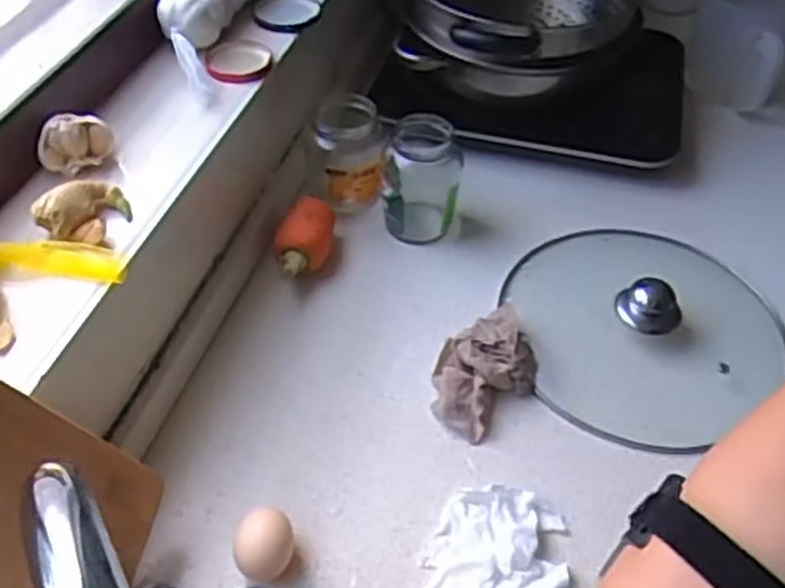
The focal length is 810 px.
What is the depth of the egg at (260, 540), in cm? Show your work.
Opposite edges: (264, 506), (264, 583)
True size ≈ 5.6 cm
Apparent size = 583 - 506 = 77 px
Distance = focal length × true size / apparent size = 810 × 5.6 / 77 = 58.9 cm
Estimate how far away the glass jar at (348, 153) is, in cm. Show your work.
Opposite edges: (338, 94), (364, 209)
True size ≈ 12.4 cm
Apparent size = √((364 - 338)² + (209 - 94)²) = 118 px
Distance = focal length × true size / apparent size = 810 × 12.4 / 118 = 85.1 cm
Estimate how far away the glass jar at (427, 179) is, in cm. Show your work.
Opposite edges: (432, 114), (414, 245)
True size ≈ 13.6 cm
Apparent size = √((432 - 414)² + (245 - 114)²) = 132 px
Distance = focal length × true size / apparent size = 810 × 13.6 / 132 = 83.5 cm
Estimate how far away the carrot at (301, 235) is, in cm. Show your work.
Opposite edges: (305, 195), (305, 274)
True size ≈ 7.9 cm
Apparent size = 274 - 195 = 79 px
Distance = focal length × true size / apparent size = 810 × 7.9 / 79 = 81.0 cm
